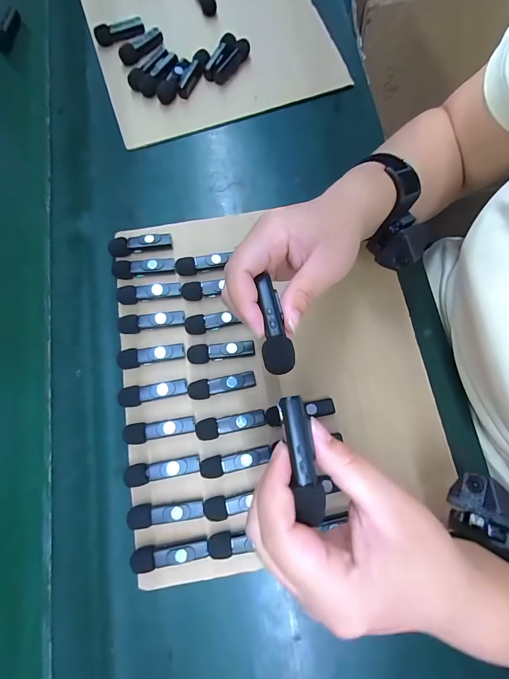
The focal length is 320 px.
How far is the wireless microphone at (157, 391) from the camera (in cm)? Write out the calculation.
Edge pixels: (118, 400), (187, 383)
Actual size parallel to the image plane ≈ 6.9 cm
Apparent size = √((187 − 118)² + (400 − 383)²) = 71 px
Depth = focal length × actual size / apparent size = 320 × 6.9 / 71 = 31.1 cm
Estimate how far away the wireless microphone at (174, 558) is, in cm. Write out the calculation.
Edge pixels: (129, 564), (207, 544)
Actual size parallel to the image plane ≈ 6.9 cm
Apparent size = √((207 − 129)² + (564 − 544)²) = 81 px
Depth = focal length × actual size / apparent size = 320 × 6.9 / 81 = 27.3 cm
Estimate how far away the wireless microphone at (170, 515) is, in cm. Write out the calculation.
Edge pixels: (127, 519), (203, 505)
Actual size parallel to the image plane ≈ 6.8 cm
Apparent size = √((203 − 127)² + (519 − 505)²) = 77 px
Depth = focal length × actual size / apparent size = 320 × 6.8 / 77 = 28.3 cm
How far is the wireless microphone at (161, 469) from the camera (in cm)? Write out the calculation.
Edge pixels: (123, 478), (199, 463)
Actual size parallel to the image plane ≈ 7.0 cm
Apparent size = √((199 − 123)² + (478 − 463)²) = 77 px
Depth = focal length × actual size / apparent size = 320 × 7.0 / 77 = 29.1 cm
